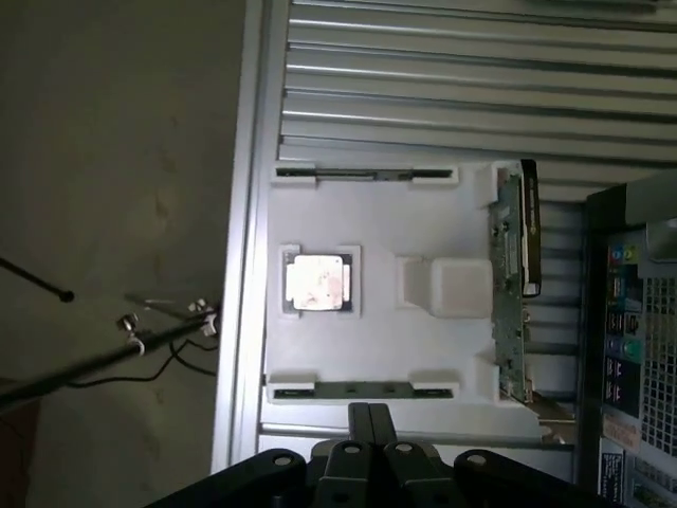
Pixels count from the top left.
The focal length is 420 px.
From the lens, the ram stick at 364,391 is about 31.8 cm away.
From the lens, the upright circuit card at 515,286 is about 27.2 cm away.
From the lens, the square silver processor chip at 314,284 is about 32.3 cm away.
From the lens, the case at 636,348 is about 29.1 cm away.
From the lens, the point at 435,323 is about 33.6 cm away.
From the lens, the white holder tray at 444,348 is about 33.5 cm away.
